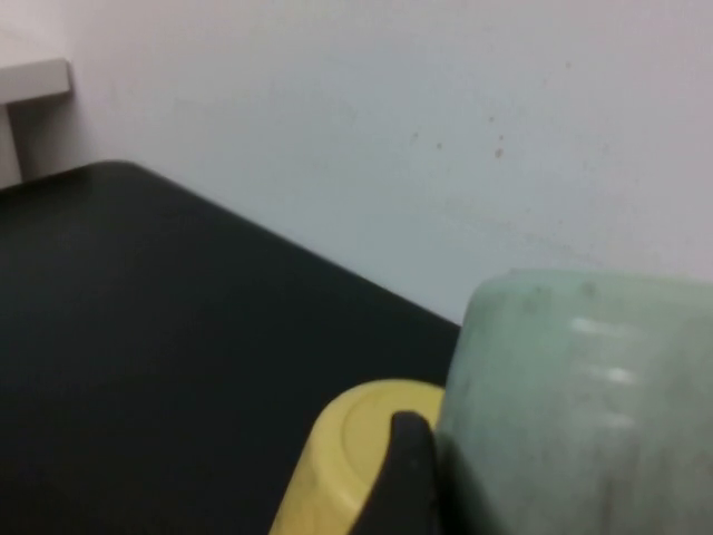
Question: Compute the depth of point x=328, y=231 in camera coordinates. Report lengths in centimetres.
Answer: 45.1

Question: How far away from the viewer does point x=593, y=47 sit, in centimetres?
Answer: 30.3

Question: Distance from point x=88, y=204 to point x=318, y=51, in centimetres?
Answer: 23.9

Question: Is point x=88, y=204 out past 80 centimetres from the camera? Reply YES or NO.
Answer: NO.

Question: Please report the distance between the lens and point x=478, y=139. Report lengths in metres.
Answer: 0.353

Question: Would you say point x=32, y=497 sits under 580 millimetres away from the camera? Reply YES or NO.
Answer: YES.

